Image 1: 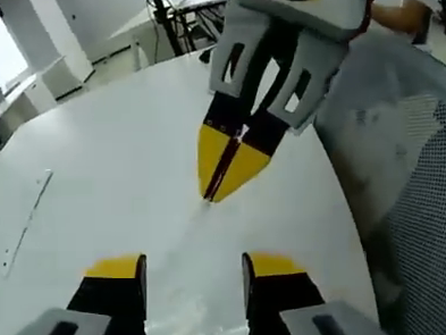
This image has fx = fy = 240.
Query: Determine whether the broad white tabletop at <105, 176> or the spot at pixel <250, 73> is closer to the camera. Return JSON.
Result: {"result": "spot at pixel <250, 73>"}
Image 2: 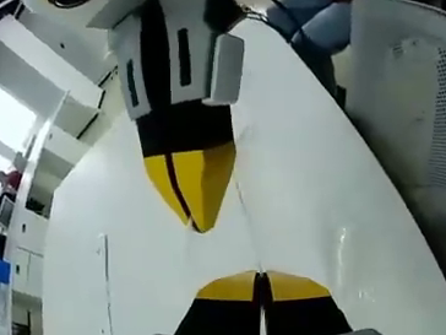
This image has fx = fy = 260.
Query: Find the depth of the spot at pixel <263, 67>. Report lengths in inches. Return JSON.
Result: {"result_in": 19.5}
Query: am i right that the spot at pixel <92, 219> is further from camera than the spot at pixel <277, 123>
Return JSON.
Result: {"result": true}
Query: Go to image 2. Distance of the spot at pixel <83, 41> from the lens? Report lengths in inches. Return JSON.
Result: {"result_in": 158.9}
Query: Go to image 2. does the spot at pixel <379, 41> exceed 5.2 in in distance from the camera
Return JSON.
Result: {"result": true}
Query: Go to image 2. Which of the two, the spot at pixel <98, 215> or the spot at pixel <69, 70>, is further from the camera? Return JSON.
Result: {"result": "spot at pixel <69, 70>"}
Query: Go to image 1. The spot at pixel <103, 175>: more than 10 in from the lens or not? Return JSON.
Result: {"result": true}
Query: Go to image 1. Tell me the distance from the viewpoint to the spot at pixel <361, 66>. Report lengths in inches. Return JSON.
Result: {"result_in": 10.0}
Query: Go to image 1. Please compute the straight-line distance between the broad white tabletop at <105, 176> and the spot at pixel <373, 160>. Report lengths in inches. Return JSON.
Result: {"result_in": 17.4}
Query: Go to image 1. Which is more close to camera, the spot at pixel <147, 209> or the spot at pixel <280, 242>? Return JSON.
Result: {"result": "spot at pixel <280, 242>"}
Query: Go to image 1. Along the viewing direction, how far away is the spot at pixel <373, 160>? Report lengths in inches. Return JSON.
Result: {"result_in": 10.1}
